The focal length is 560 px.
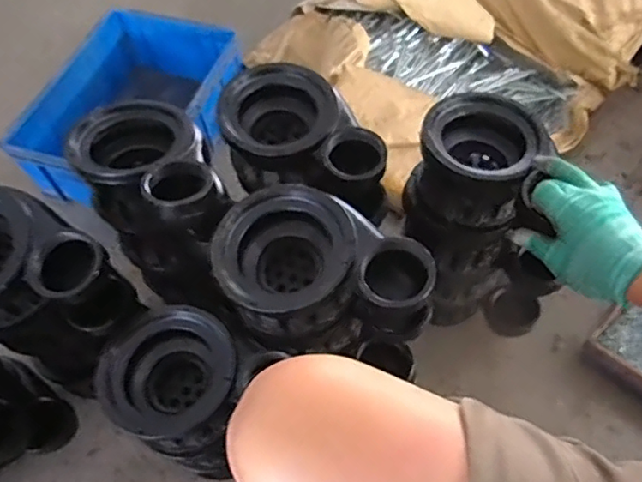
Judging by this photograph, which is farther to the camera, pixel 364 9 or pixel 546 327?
pixel 364 9

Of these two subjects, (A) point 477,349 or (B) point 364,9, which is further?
(B) point 364,9

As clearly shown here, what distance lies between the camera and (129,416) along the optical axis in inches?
22.86

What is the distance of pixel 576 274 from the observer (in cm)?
52.3

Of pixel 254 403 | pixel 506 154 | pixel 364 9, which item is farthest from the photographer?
pixel 364 9

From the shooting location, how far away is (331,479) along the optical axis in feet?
1.089

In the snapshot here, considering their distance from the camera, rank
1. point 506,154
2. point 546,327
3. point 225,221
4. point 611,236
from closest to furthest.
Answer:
1. point 611,236
2. point 225,221
3. point 506,154
4. point 546,327

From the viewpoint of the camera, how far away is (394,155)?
1009 millimetres

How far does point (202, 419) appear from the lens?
574 millimetres

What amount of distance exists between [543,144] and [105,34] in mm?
863

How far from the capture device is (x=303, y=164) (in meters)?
0.685

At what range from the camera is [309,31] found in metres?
1.149

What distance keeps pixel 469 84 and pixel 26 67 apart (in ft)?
3.080

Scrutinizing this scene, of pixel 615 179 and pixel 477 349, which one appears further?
pixel 615 179

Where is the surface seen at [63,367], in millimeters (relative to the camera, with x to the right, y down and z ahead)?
(-353, 175, 785)

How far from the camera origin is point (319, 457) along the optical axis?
33.3 cm

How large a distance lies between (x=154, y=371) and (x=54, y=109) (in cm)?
61.1

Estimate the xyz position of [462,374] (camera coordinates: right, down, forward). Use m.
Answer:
(0.217, 0.204, 0.848)

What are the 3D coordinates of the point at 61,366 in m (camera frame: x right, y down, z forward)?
(-0.356, 0.173, 0.782)

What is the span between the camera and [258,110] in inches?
28.57

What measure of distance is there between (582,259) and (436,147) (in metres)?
0.202

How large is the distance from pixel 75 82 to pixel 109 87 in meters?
0.067

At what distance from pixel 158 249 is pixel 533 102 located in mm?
775
